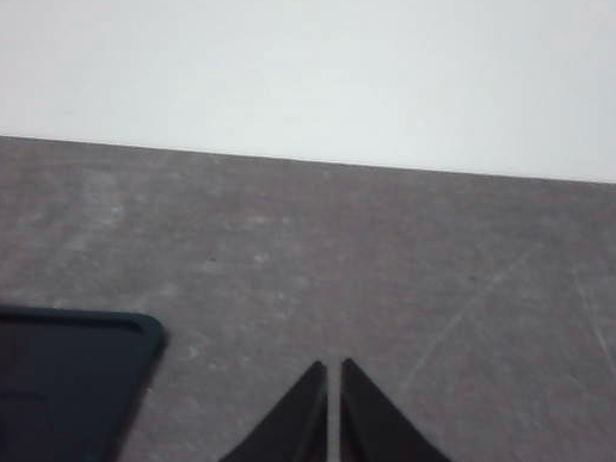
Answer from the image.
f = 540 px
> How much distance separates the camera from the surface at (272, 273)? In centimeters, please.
44.9
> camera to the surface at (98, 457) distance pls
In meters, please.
0.265
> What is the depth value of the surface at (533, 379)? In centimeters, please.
34.6
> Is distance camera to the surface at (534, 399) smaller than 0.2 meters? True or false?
False.
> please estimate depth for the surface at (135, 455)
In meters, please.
0.277
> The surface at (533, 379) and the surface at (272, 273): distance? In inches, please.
8.4
